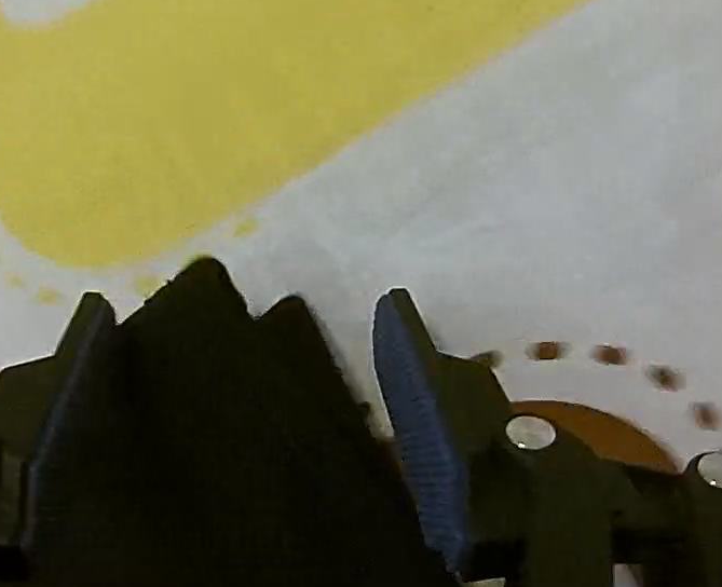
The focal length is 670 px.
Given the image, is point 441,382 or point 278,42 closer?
point 441,382

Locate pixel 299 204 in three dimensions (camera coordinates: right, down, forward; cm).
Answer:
(-1.3, -1.9, 13.7)

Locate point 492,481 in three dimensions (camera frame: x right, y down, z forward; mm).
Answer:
(17, 25, 82)

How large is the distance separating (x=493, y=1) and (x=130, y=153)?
0.093 metres

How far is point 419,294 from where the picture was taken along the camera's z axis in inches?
5.06

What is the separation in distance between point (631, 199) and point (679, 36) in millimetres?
41

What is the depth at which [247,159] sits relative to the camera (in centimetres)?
14.2

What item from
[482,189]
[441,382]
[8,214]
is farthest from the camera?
[8,214]

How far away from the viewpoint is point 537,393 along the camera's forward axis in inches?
4.73

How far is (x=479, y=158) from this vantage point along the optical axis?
13.2cm

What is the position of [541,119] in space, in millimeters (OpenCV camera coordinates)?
(38, -34, 131)

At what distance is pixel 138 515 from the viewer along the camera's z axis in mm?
123

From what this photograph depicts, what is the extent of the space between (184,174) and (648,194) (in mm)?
100

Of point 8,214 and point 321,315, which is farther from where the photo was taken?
point 8,214

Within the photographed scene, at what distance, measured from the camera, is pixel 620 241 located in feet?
0.403

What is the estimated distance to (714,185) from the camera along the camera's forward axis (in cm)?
12.1

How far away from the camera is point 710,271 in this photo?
118 mm

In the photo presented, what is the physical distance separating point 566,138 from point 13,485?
115 mm

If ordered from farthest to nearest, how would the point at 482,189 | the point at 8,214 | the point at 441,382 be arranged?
the point at 8,214 > the point at 482,189 > the point at 441,382

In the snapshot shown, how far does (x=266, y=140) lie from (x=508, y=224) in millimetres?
56

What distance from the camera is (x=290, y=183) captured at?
13.9cm

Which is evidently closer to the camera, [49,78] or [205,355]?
[205,355]

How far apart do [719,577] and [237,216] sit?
0.373 ft
